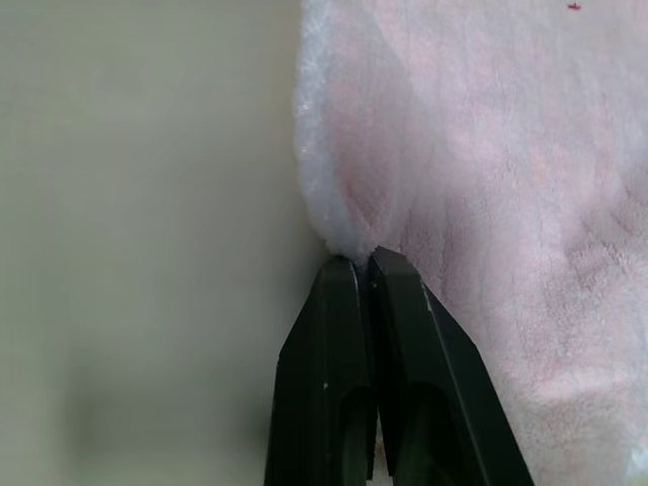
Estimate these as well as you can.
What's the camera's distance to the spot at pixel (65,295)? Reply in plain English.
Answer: Seen from the camera, the spot at pixel (65,295) lies at a depth of 82 millimeters.
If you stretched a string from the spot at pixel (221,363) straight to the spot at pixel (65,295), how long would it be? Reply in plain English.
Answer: The spot at pixel (65,295) lies at a distance from the spot at pixel (221,363) of about 36 millimeters.
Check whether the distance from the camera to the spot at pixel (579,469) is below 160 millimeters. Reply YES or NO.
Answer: YES
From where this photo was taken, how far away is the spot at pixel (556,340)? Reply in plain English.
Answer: The spot at pixel (556,340) appears at a camera distance of 102 millimeters.
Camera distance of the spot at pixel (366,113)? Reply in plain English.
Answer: The spot at pixel (366,113) has a depth from the camera of 96 millimeters.
